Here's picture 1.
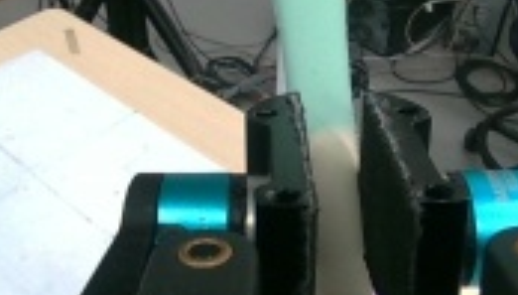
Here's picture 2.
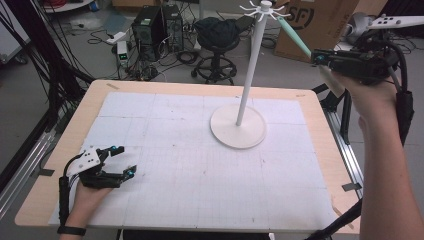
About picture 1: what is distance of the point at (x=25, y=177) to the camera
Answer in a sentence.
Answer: The distance between the camera and the point at (x=25, y=177) comes out to 0.637m.
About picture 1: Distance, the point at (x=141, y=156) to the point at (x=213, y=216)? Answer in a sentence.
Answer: As the crow flies, the point at (x=141, y=156) to the point at (x=213, y=216) is 0.580m.
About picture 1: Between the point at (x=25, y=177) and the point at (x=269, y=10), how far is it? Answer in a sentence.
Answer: The estimated distance from the point at (x=25, y=177) to the point at (x=269, y=10) is 1.592m.
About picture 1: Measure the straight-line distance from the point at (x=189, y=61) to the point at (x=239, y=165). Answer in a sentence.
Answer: Taking depth into account, the point at (x=189, y=61) and the point at (x=239, y=165) are 1.102m apart.
